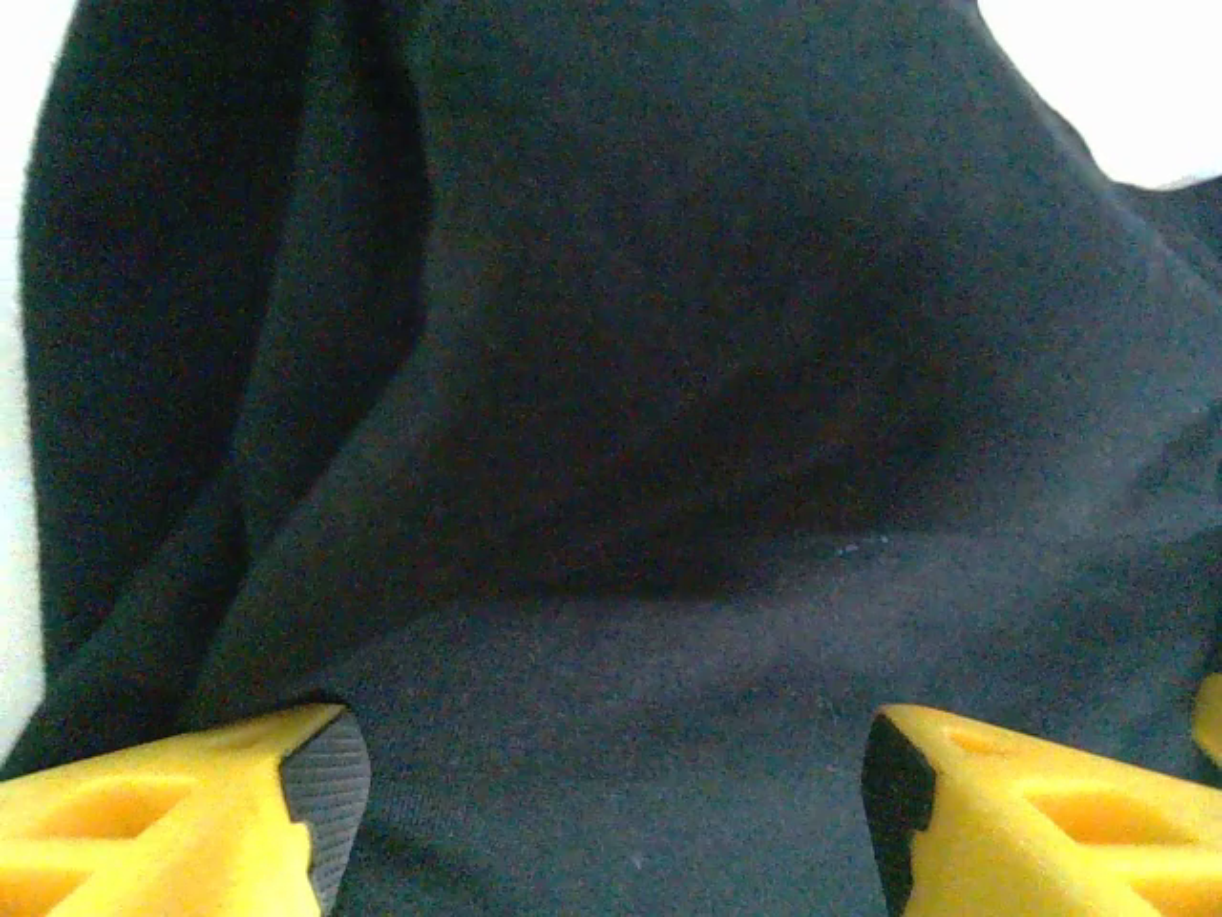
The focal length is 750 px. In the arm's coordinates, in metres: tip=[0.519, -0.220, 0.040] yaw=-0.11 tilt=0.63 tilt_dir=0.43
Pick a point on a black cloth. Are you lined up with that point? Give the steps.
Black cloth: at (617, 396)
Spot straight below the gripper: (521, 672)
Offset right in the image: about 0.013 m
Offset up in the image: about 0.042 m
Image right, in the arm's axes = (cos(yaw), sin(yaw)) = (cos(-0.11), sin(-0.11)) = (0.994, -0.110)
Image up, in the arm's axes = (-sin(yaw), cos(yaw)) = (0.110, 0.994)
Move = offset right * image right + offset up * image up = 0.013 * (0.994, -0.110) + 0.042 * (0.110, 0.994) = (0.018, 0.040) m
New position = tip + move = (0.519, -0.220) + (0.018, 0.040) = (0.537, -0.180) m
Length of the move = sqrt(0.018^2 + 0.040^2) = 0.044 m
Lined up (within 0.02 m)? 0.044 >= 0.02, so no
